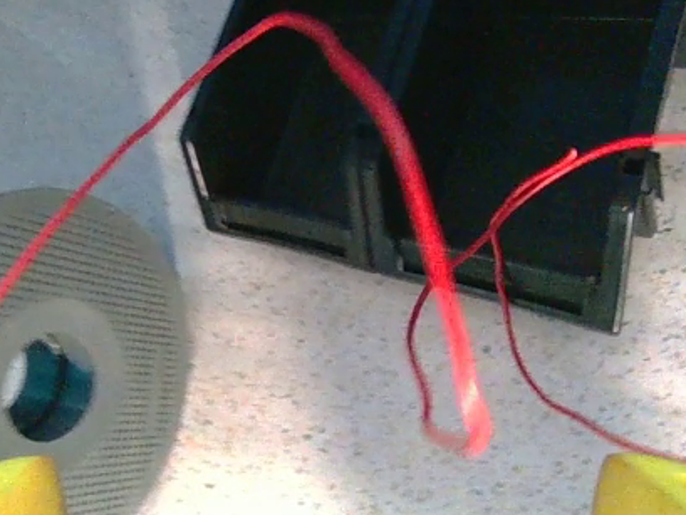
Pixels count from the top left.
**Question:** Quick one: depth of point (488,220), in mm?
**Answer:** about 352 mm

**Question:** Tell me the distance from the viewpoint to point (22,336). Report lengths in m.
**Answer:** about 0.306 m

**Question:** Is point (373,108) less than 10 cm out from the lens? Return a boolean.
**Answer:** false

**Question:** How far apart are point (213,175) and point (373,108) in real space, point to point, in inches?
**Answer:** about 4.7 in

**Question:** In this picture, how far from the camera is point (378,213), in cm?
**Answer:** about 31.8 cm

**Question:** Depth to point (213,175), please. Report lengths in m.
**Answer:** about 0.385 m

